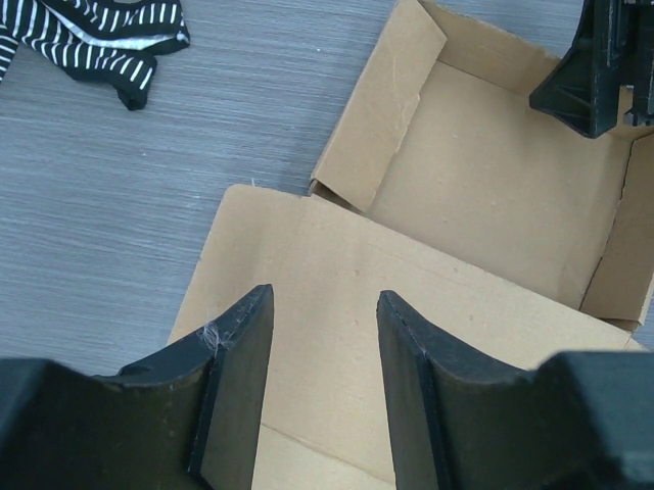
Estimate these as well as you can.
the black-and-white striped cloth at x=107, y=41 offset from the fingertips along pointing direction:
27.9cm
lateral correction for the black-and-white striped cloth at x=107, y=41:
left
the cardboard at x=484, y=179 L/R of the fingertips:
right
